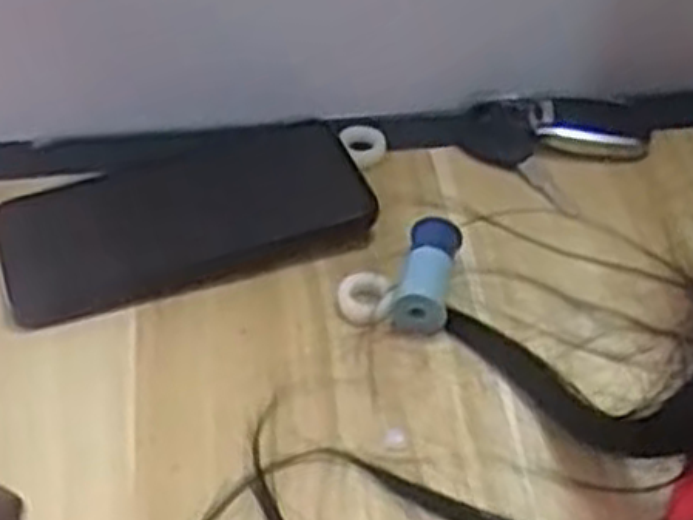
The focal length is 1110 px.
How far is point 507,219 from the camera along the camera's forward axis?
1.655ft

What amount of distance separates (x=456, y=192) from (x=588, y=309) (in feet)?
0.296

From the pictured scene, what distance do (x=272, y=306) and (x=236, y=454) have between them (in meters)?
0.076

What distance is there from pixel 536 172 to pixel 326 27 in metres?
0.119

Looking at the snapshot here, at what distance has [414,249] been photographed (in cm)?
46.5

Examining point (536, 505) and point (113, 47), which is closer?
point (536, 505)

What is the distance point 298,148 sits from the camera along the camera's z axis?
529 millimetres

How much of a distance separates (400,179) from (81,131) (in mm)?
164

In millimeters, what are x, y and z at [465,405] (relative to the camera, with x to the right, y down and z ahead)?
(46, 56, 425)

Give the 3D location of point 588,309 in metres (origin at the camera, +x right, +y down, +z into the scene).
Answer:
(0.102, 0.021, 0.464)

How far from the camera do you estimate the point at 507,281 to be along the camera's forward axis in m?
0.472

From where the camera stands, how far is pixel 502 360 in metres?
0.440

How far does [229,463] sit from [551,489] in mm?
118

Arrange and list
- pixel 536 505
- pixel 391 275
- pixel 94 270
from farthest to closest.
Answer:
pixel 94 270
pixel 391 275
pixel 536 505

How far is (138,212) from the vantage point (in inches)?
20.46

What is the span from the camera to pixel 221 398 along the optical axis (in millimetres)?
425

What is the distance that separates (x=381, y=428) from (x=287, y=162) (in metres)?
0.162

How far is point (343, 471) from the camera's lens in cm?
40.1

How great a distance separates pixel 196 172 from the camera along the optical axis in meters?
0.522

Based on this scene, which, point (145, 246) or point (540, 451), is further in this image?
point (145, 246)

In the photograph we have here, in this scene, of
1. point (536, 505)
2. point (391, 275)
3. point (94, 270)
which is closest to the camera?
point (536, 505)

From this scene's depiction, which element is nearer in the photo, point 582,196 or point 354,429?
point 354,429

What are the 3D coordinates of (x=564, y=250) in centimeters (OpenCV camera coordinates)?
(9.7, -0.4, 49.0)
